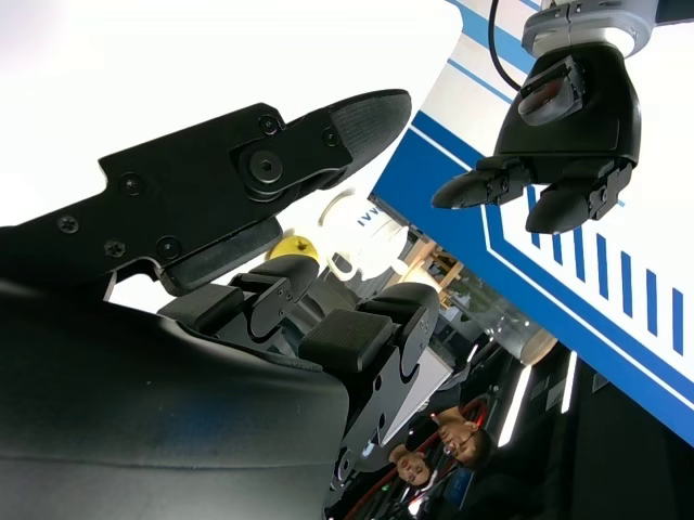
1. Distance of the surface at (x=342, y=252) from the lens?
1. 15.0 in
2. 22.9 in
2. 22.9 in
2. what depth is the surface at (x=476, y=226) at
1. 71.4 in
2. 110.4 in
3. 46.1 in
3. 46.1 in
3. Along the viewing direction, how far away is the surface at (x=576, y=479)?
1. 323.0 in
2. 540.8 in
3. 192.9 in
4. 115.2 in
4. 115.2 in
4. Report the depth value at the surface at (x=277, y=147).
1. 0.4 in
2. 1.6 in
3. 0.8 in
4. 3.2 in
4. 3.2 in
5. what is distance of the surface at (x=422, y=250) to the camera
1. 28.4 in
2. 58.6 in
2. 58.6 in
6. How far is the surface at (x=228, y=63) from me, looking through this camera?
1. 11.2 in
2. 7.1 in
1. 11.2 in
